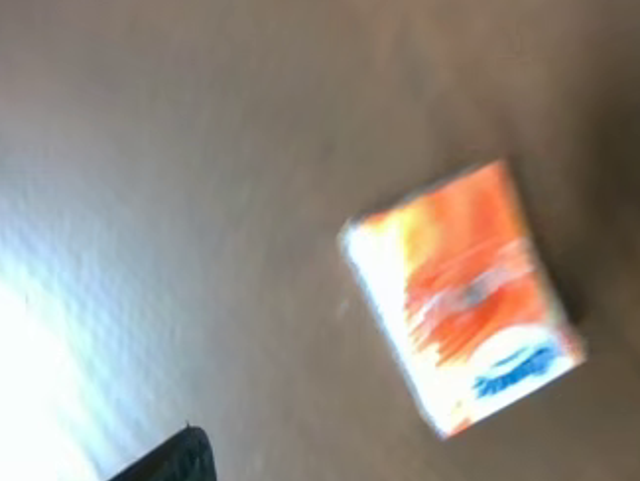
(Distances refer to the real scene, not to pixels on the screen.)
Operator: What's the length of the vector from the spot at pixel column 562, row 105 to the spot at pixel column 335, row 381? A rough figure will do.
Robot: 13 centimeters
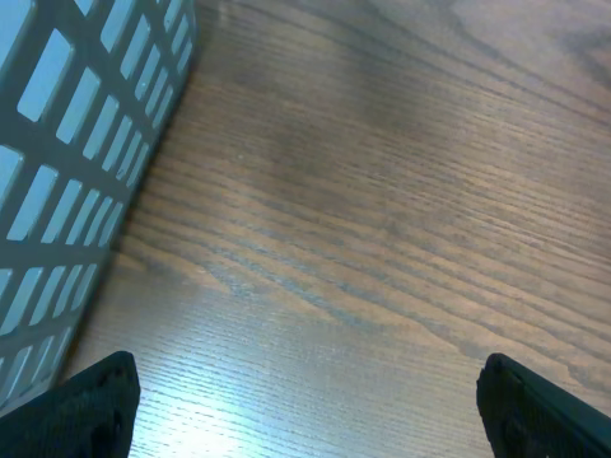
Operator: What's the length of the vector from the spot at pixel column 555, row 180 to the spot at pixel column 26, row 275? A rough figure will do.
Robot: 33 centimeters
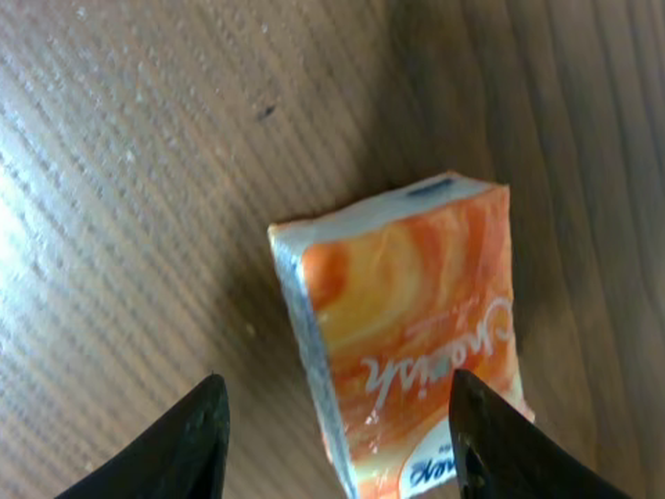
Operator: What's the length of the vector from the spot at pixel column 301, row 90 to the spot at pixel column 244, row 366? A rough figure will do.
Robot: 7 centimeters
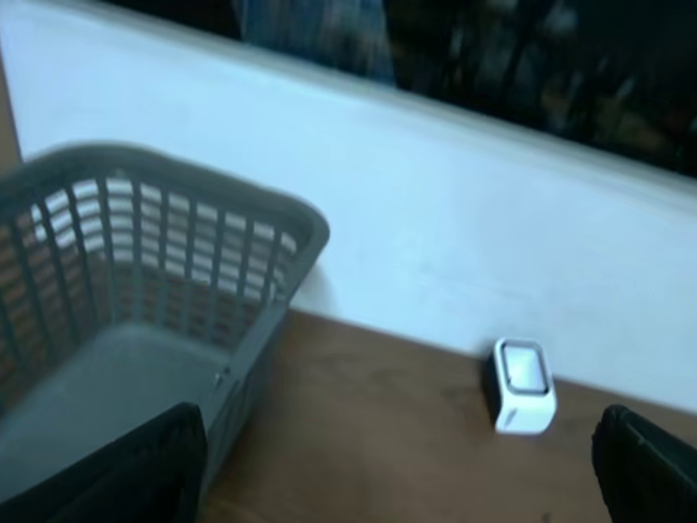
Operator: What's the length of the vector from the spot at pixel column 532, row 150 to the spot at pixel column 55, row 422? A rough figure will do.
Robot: 65 centimeters
